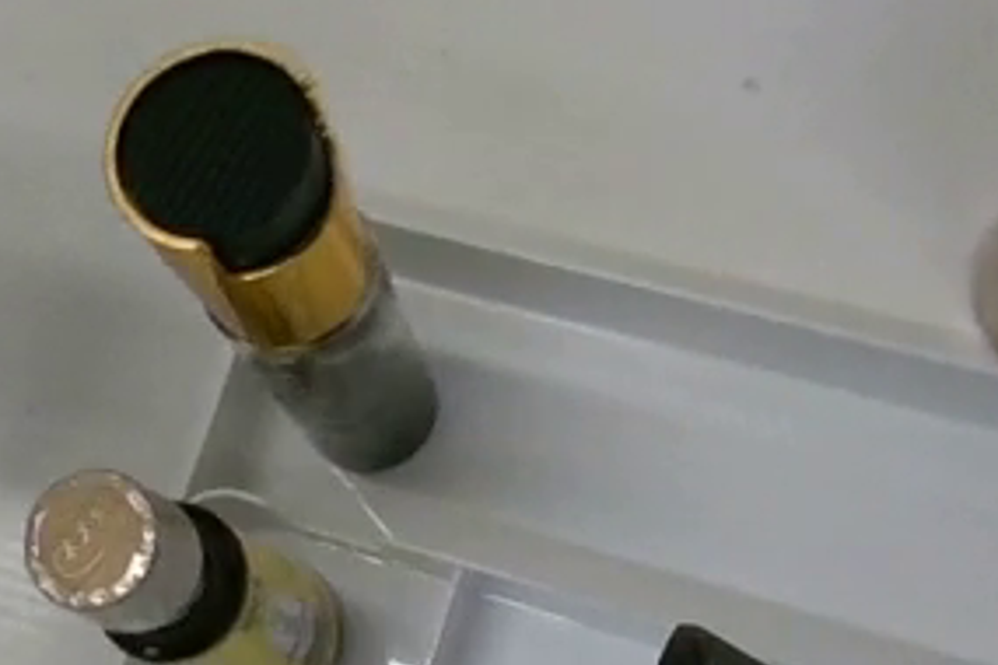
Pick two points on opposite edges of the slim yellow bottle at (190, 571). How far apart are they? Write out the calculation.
Actual span ≈ 3.4 cm
Opposite edges: (149, 660), (216, 518)
Span in the image = √((216 − 149)² + (660 − 518)²) = 157 px
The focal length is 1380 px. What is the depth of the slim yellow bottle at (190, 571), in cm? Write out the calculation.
Distance from the camera = focal length × actual span / span in the image = 1380 × 3.4 / 157 = 29.9 cm
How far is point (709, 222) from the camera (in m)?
0.41
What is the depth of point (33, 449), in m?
0.44
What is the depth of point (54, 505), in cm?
26.2
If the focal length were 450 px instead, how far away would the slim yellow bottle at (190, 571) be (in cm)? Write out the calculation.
Distance from the camera = focal length × actual span / span in the image = 450 × 3.4 / 157 = 9.7 cm
